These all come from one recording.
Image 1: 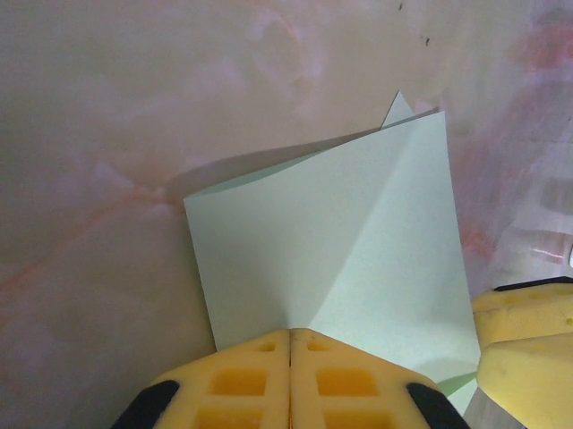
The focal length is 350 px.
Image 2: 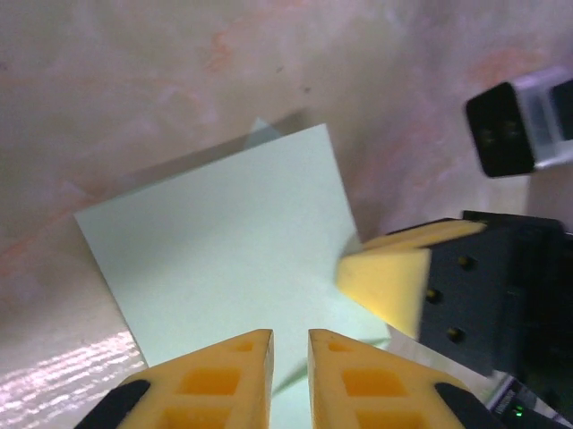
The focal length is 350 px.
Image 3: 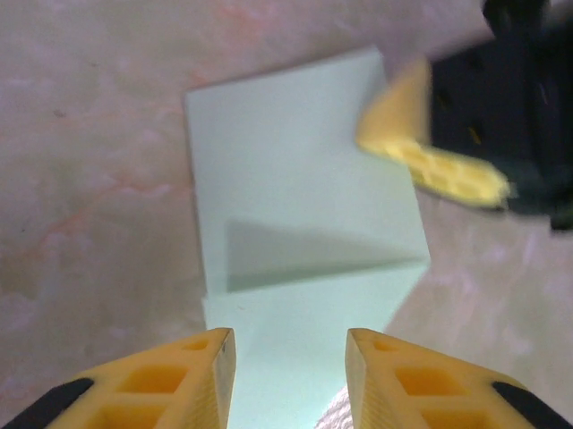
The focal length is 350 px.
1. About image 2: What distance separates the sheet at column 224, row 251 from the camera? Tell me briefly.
0.134 m, roughly.
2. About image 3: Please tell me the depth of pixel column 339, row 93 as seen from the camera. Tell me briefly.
Approximately 0.172 m.
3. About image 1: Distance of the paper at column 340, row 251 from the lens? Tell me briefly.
Roughly 0.100 m.
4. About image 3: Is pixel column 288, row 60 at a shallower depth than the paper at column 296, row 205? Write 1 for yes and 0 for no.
0
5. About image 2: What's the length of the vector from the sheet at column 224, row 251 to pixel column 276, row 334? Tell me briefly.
Best guess: 0.044 m.
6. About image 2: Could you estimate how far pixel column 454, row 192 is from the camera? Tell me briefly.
It's 0.256 m away.
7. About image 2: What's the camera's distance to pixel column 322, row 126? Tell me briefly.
I'd say 0.148 m.
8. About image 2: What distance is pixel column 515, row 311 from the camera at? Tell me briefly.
0.135 m.
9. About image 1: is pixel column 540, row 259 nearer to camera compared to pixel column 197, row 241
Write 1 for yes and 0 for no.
0
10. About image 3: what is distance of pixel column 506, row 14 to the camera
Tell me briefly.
0.173 m, roughly.
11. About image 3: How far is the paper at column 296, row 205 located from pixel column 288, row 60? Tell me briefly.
About 0.099 m apart.
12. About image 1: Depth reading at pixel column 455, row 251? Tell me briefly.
About 0.139 m.
